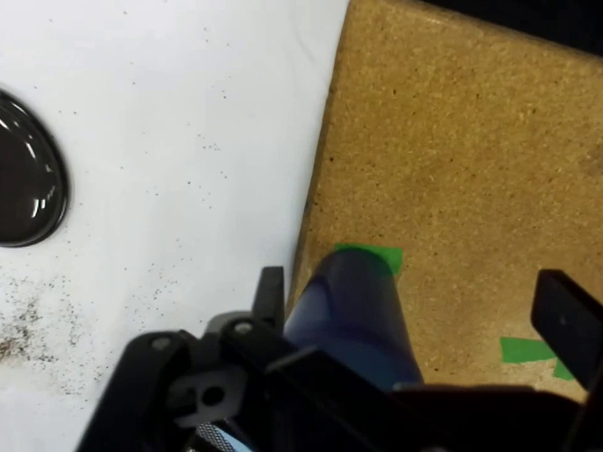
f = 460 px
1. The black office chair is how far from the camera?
I don't see a black office chair.
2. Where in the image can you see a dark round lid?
(0, 157)
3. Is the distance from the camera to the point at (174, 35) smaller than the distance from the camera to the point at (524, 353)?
Yep.
